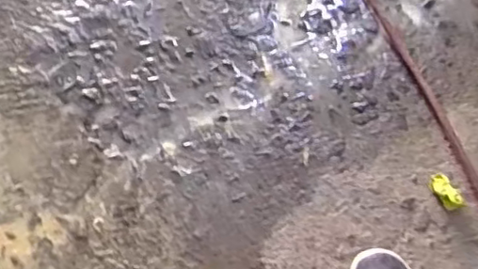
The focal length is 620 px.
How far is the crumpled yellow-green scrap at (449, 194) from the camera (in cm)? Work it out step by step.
Endpoints: (433, 174), (458, 209)
True span ≈ 6.4 cm
Apparent span = sqrt((458 - 433)^2 + (209 - 174)^2) = 43 px
Distance from the camera = focal length * true span / apparent span = 620 * 6.4 / 43 = 92.3 cm
